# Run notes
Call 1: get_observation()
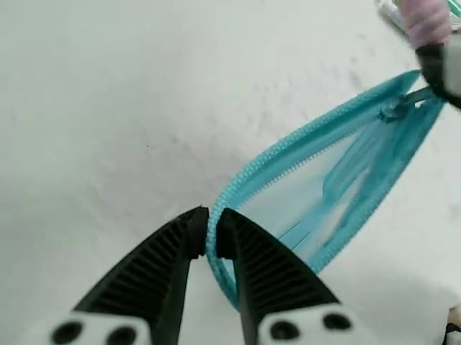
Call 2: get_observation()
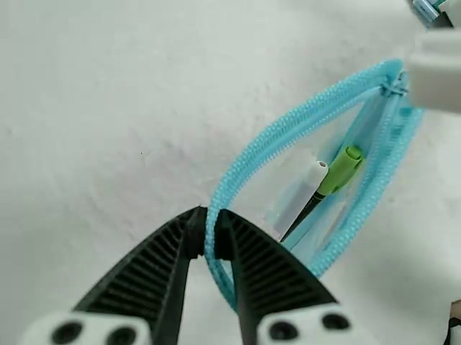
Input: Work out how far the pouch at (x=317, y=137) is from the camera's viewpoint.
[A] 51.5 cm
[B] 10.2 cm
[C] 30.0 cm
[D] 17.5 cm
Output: C
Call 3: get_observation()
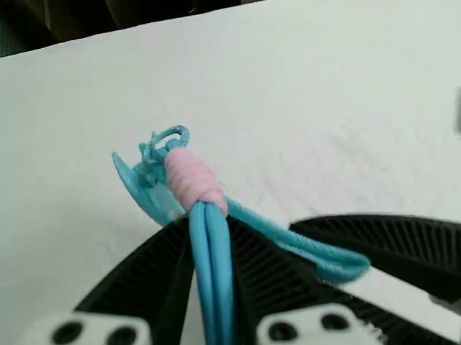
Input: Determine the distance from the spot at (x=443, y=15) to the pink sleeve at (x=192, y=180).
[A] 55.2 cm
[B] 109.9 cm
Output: A
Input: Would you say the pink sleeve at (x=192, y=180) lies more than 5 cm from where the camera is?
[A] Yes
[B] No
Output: A
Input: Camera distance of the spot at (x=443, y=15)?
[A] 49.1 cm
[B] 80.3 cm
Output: A
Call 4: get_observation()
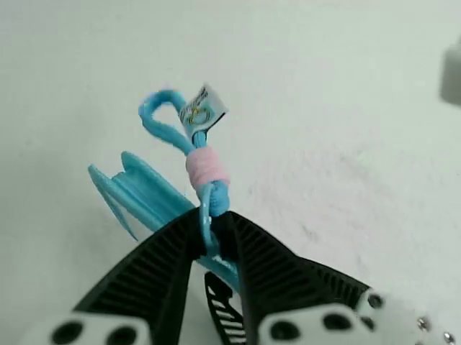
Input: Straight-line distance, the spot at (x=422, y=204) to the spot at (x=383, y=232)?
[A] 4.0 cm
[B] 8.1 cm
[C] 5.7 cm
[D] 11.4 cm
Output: C
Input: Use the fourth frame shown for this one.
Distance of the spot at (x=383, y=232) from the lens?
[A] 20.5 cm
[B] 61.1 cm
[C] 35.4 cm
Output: C
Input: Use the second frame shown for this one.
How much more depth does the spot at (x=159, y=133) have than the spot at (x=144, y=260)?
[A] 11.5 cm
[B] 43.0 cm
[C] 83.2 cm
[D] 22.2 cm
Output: D
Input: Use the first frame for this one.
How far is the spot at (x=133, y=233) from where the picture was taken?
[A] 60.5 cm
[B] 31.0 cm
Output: B
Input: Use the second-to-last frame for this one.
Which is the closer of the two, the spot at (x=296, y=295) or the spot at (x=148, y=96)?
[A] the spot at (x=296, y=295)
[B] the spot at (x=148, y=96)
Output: A
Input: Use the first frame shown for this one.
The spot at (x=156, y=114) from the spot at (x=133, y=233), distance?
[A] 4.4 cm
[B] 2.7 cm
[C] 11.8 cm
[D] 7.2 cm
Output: C
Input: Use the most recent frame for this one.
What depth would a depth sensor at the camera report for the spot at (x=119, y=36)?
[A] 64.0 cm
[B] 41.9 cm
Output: B
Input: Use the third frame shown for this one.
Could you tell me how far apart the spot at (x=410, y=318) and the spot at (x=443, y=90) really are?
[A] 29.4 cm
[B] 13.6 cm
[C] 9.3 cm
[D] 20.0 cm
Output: A
